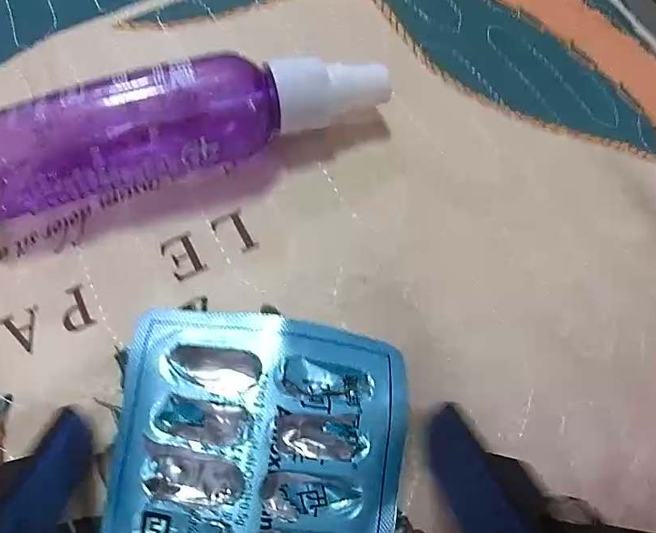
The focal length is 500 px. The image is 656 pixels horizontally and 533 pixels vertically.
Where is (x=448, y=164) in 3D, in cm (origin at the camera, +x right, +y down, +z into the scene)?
(3.9, -3.3, 15.3)

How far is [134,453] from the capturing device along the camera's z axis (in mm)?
101

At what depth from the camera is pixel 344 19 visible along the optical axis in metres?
0.174

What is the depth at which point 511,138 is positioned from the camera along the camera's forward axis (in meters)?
0.161

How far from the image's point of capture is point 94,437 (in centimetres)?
10.7

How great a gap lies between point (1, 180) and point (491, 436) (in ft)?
0.473

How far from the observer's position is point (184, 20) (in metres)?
0.165

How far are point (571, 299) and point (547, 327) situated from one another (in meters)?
0.014

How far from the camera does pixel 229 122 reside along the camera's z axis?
0.410 ft

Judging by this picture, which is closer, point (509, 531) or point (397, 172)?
point (509, 531)

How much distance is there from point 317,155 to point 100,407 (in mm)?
95

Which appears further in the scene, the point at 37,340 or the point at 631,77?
the point at 631,77

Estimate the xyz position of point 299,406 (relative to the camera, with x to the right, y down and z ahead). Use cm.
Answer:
(-0.6, 3.2, 11.0)

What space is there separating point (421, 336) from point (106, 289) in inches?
3.37

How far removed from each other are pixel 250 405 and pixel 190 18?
5.61 inches

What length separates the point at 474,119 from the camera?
0.533ft

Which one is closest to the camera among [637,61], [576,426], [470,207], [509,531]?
[509,531]

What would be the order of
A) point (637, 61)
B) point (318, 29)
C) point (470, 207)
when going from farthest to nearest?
point (637, 61) → point (318, 29) → point (470, 207)

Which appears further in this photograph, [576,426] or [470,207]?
[470,207]

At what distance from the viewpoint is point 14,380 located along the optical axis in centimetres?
10.8

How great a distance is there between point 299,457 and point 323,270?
5.1cm

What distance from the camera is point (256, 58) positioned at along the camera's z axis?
161 millimetres

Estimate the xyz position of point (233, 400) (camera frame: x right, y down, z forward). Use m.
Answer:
(-0.021, 0.030, 0.108)
